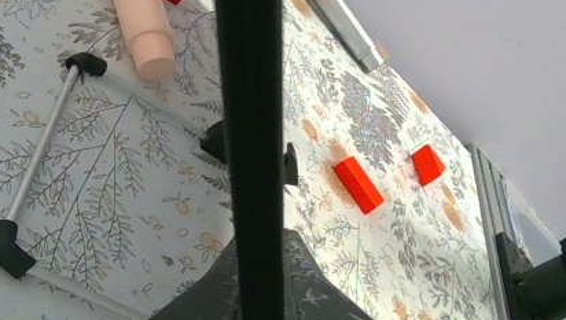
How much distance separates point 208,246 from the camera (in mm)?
342

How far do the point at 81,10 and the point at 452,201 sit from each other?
486 millimetres

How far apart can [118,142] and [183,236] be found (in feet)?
0.215

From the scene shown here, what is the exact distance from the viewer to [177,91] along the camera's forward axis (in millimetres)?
409

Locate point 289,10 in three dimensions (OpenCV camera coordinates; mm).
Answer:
(7, -167, 663)

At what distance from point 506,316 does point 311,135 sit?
29.0 cm

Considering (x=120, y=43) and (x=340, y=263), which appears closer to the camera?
(x=120, y=43)

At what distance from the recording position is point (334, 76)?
653mm

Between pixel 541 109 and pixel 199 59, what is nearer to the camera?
pixel 199 59

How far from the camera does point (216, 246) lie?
0.348 metres

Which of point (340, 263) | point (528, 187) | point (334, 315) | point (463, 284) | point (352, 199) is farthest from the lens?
point (528, 187)

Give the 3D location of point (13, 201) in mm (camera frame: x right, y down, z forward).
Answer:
(-121, 19, 263)

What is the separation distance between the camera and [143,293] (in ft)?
0.941

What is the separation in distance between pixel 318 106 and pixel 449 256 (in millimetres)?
203

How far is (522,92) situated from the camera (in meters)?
0.860

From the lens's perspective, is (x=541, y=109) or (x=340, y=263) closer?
(x=340, y=263)

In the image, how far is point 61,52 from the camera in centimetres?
34.3

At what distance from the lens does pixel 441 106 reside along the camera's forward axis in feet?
2.918

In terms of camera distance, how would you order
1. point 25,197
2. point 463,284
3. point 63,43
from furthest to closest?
point 463,284
point 63,43
point 25,197

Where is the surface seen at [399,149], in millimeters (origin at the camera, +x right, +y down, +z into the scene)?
(131, -12, 670)

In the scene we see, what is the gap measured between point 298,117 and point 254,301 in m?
0.456

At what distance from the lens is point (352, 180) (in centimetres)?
51.2

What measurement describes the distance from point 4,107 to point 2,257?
0.281ft
